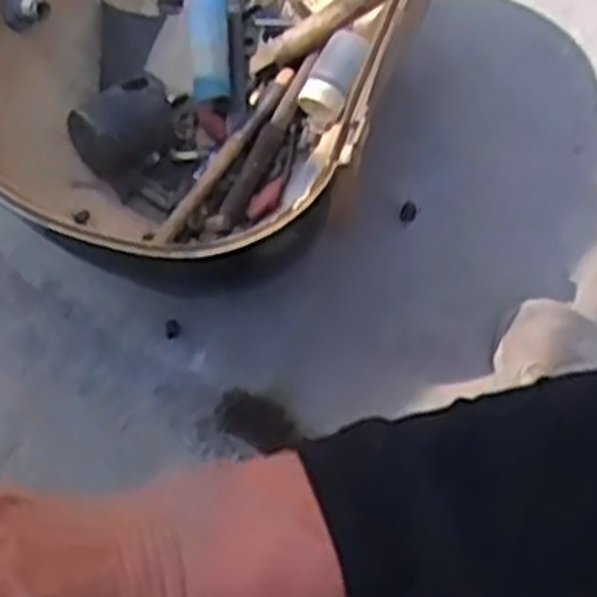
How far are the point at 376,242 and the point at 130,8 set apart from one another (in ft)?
1.018

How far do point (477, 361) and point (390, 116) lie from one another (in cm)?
22.4

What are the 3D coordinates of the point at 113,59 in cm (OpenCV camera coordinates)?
(-16.2, -20.9, 86.0)

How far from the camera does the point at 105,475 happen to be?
743 millimetres

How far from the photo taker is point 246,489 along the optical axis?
1.135 ft

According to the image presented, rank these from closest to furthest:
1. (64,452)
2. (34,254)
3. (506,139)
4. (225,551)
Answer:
(225,551) < (64,452) < (34,254) < (506,139)

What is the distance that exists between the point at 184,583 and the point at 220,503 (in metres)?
0.032

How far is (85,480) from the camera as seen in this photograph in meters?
0.744

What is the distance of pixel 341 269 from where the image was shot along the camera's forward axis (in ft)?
2.670

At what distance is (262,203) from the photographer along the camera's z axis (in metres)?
0.822

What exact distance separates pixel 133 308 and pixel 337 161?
0.245 meters

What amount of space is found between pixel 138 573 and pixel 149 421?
449 millimetres

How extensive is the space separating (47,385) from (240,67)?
0.332m

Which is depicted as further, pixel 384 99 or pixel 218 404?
pixel 384 99

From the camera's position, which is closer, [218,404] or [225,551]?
[225,551]

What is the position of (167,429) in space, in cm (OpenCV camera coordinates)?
(-9.9, 9.9, 76.1)

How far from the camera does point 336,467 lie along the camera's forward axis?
344 mm

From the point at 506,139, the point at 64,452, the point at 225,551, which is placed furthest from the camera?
the point at 506,139

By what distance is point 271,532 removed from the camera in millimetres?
332

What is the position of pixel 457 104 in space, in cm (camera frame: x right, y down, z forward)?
(14.3, -17.5, 90.3)

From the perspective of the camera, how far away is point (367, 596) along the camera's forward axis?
34.2 cm

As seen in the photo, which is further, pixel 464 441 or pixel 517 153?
pixel 517 153

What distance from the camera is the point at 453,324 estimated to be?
810 mm
